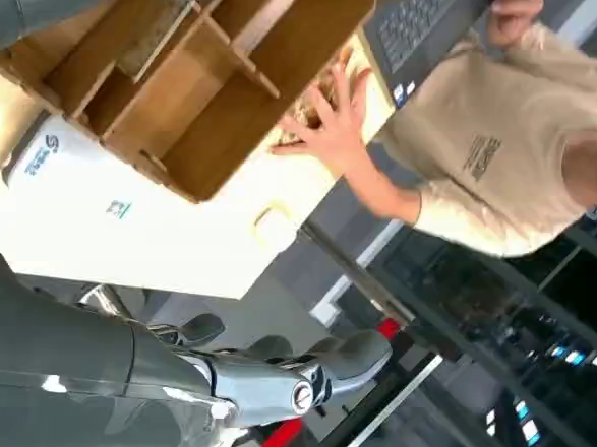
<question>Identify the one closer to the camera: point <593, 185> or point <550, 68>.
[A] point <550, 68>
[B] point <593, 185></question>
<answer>[B]</answer>
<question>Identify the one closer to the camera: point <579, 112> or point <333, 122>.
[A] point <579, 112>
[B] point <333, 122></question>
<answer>[B]</answer>
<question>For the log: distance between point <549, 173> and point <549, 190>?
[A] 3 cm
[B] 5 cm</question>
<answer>[A]</answer>
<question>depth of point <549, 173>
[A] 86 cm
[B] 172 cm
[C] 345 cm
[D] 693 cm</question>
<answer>[A]</answer>
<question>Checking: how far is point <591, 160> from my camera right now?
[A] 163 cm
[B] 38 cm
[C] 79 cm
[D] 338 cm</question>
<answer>[C]</answer>
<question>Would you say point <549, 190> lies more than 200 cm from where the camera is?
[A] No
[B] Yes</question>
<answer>[A]</answer>
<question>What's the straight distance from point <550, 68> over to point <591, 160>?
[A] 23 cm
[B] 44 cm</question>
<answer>[A]</answer>
